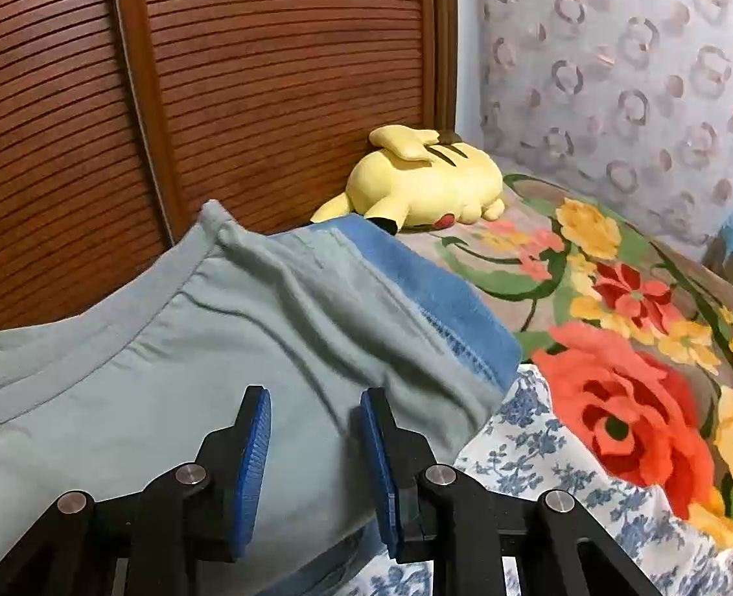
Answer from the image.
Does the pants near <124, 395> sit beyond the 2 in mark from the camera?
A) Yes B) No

A

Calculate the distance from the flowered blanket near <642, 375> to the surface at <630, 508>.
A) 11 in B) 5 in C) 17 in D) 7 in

C

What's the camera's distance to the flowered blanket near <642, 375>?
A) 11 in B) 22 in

B

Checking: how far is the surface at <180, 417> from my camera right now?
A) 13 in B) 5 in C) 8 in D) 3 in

B

